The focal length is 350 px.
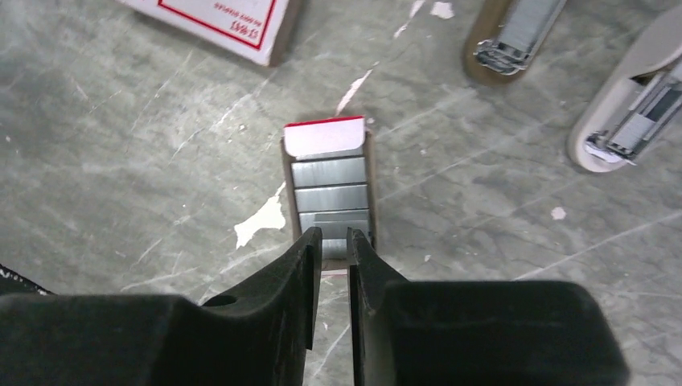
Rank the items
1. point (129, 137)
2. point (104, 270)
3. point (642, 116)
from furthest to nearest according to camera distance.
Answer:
point (104, 270) → point (129, 137) → point (642, 116)

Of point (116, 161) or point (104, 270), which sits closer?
point (116, 161)

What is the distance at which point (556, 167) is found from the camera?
164 millimetres

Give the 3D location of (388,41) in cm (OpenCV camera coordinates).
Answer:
(1.7, -6.4, 14.8)

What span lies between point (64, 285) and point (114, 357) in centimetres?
23.7

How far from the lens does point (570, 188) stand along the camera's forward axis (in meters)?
0.168

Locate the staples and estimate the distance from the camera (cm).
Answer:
[330,186], 16.6 cm

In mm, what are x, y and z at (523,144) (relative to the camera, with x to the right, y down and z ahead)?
(82, -22, 161)

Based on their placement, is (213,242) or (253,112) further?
(213,242)

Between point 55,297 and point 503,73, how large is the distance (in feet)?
0.502

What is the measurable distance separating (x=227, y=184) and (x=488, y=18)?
139 millimetres

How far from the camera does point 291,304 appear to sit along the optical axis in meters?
0.102

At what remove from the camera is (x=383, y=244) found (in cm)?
18.5

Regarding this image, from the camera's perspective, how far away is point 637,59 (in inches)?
5.36

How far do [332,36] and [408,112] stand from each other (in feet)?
0.152

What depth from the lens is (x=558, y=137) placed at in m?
0.159

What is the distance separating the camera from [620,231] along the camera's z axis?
0.175m

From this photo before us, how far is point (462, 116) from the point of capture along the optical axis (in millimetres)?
158
